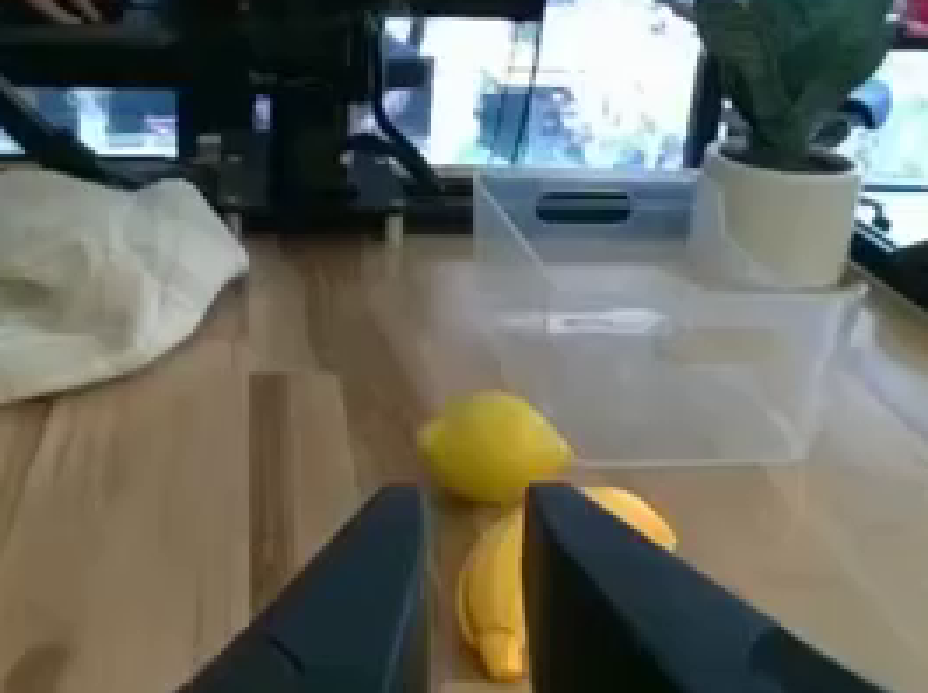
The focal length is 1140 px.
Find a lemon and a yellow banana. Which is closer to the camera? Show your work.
Lemon: at (495, 449), depth ≈ 43.4 cm
Yellow banana: at (488, 589), depth ≈ 36.7 cm
Depths: 36.7 < 43.4
Closer to the camera: yellow banana
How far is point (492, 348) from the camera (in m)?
0.596
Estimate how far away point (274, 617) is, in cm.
7.7
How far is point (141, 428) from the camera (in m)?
0.491
